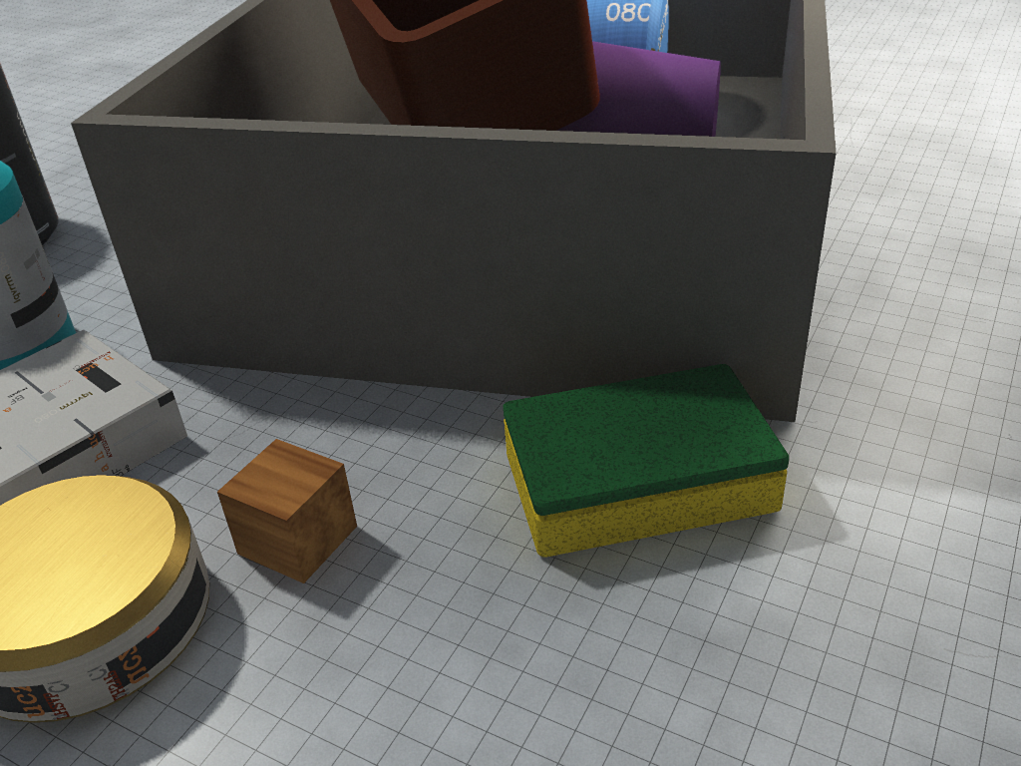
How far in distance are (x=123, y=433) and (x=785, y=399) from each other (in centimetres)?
27.1

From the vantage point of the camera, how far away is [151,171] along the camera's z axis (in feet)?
1.33

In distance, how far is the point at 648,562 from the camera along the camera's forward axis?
353 mm

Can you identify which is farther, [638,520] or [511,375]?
[511,375]

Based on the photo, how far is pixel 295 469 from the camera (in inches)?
13.98

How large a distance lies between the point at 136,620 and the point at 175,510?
0.150 feet

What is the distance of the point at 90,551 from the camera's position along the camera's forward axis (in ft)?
1.06

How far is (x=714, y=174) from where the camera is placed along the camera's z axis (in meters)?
0.35

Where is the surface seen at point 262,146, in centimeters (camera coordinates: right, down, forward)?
(-9.8, -9.3, 38.7)

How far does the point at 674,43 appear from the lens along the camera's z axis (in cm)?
71.1

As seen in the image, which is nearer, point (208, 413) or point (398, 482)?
point (398, 482)

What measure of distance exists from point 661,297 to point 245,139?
176 millimetres

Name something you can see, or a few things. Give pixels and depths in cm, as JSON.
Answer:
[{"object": "cube", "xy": [288, 509], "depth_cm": 33.9}, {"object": "can", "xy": [93, 593], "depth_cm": 30.9}]

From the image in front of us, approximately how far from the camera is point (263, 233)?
1.353 feet

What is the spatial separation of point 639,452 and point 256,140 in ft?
0.63

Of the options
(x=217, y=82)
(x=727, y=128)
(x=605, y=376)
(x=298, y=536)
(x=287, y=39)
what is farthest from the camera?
(x=727, y=128)

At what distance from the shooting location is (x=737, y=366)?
0.40 m

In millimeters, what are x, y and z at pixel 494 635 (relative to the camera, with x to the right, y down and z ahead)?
(-6, 85, 330)
